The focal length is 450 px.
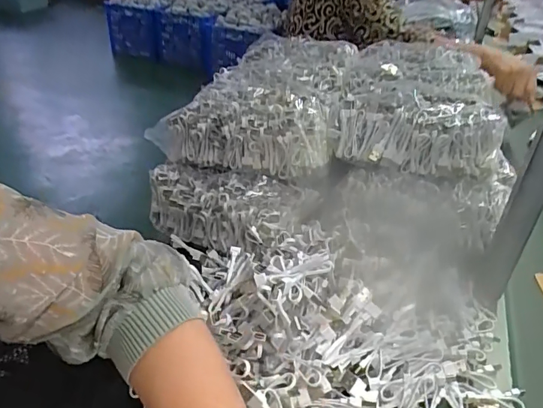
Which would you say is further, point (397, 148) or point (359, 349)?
point (397, 148)

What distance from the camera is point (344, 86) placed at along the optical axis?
702mm

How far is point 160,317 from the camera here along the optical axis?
0.311 meters

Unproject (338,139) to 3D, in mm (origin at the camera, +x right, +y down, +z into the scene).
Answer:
(87, -84, 586)

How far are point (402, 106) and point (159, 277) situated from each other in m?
0.406

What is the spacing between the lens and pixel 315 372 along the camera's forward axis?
36.2 centimetres

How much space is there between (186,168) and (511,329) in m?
0.451

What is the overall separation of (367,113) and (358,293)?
26.8cm

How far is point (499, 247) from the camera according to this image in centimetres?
52.1

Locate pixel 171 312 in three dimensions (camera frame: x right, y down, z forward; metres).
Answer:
(-0.071, 0.077, 0.318)

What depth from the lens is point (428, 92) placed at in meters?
0.679

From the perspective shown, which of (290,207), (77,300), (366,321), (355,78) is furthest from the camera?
(355,78)

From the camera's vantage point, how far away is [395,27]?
1030mm

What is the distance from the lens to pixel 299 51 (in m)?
0.790

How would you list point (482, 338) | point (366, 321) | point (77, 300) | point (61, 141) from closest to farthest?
point (77, 300), point (366, 321), point (482, 338), point (61, 141)

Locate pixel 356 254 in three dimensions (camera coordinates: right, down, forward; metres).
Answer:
(0.087, 0.052, 0.462)

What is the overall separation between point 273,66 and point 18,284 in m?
0.551

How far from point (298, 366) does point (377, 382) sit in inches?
2.91

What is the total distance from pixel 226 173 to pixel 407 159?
0.238 metres

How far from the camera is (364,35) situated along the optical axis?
3.649 feet

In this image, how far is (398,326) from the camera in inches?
16.21

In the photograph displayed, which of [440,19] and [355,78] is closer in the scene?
[355,78]

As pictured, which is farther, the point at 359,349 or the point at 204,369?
the point at 359,349
